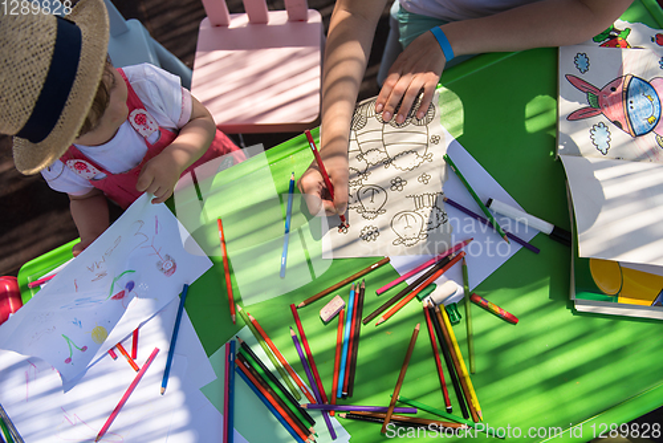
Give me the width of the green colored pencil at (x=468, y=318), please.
8 mm
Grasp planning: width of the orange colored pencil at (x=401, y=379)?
6 mm
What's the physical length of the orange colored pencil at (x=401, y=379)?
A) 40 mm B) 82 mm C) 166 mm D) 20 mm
C) 166 mm
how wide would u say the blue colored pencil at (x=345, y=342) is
8 mm
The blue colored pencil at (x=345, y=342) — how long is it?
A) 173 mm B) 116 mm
A) 173 mm
